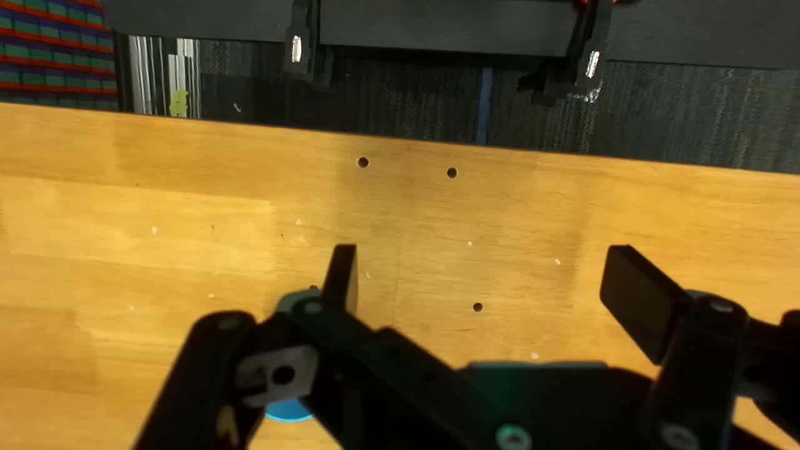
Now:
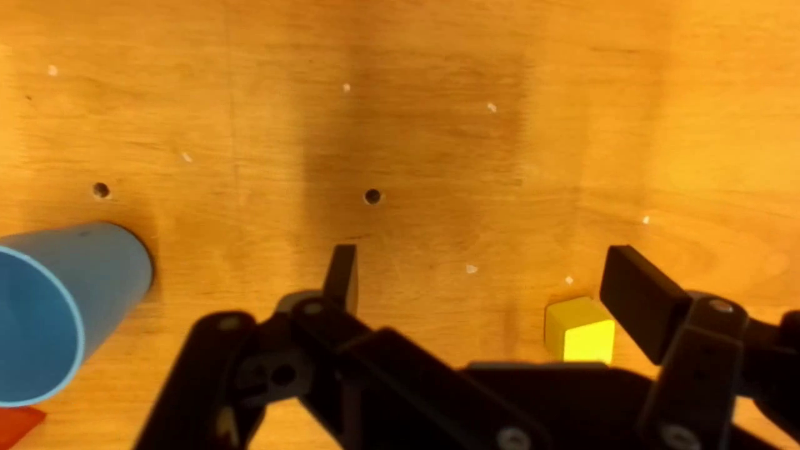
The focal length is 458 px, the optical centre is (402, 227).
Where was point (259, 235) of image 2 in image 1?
[405, 324]
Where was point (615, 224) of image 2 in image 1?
hidden
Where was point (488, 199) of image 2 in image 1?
[550, 314]
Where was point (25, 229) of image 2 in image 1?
[266, 308]
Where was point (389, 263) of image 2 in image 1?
[483, 347]
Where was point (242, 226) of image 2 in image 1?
[396, 317]
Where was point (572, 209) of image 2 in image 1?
[603, 325]
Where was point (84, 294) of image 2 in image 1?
hidden
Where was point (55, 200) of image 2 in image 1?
[286, 293]
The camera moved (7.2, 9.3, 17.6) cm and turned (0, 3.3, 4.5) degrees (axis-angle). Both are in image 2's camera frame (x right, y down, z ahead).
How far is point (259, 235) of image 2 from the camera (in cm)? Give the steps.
Same point in image 1: (405, 324)
Lens distortion: small
With the camera's turn undone = (405, 324) rotated by (0, -3.3, -4.5) degrees = (386, 325)
Parallax in x = 386 - 259 = 127 px
Pixels from centre = 386 - 402 = -16 px
Depth = (focal length × move right - pixels from centre × move ahead) / parallax = (458 × 7.2 - (-16) × 17.6) / 127 = (3297.6 - (-281.6)) / 127 = 3579.2 / 127 = 28.2 cm
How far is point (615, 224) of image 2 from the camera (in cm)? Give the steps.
Same point in image 1: hidden, so can't triangulate
Depth ≈ 28.5 cm
